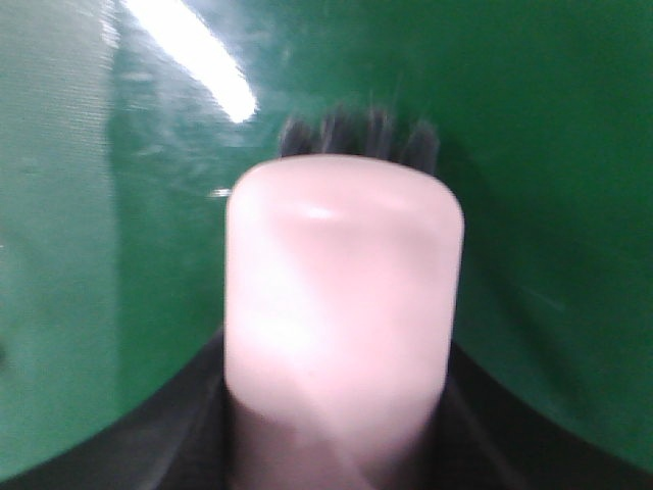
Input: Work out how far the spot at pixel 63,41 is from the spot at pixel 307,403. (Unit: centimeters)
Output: About 12.6 cm.
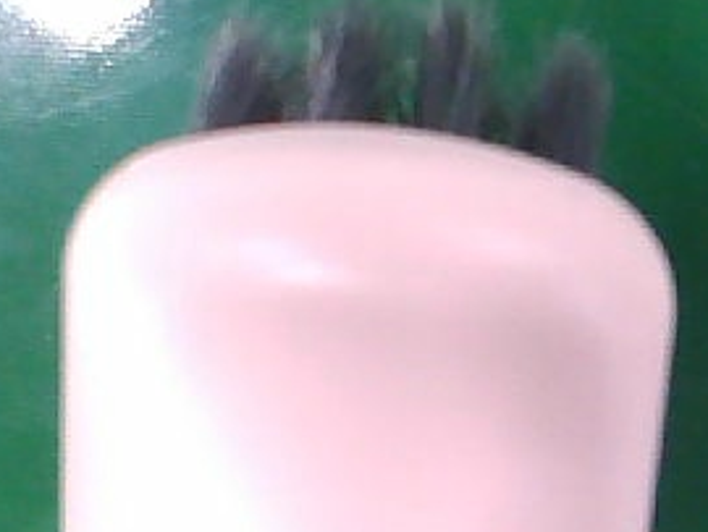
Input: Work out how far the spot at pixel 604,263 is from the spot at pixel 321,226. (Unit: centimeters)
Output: About 2.1 cm.
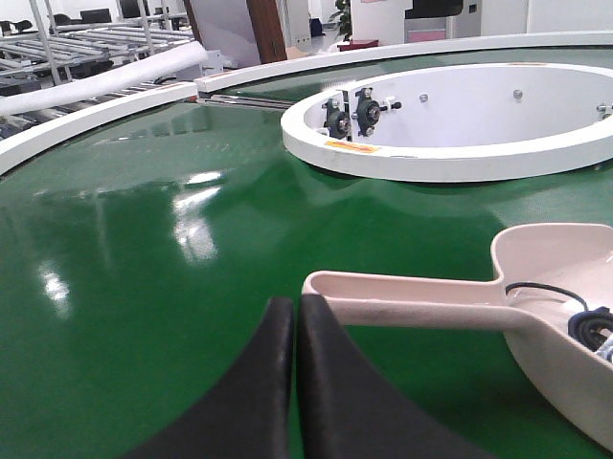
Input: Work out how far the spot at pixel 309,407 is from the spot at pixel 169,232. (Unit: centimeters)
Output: About 48.6 cm.
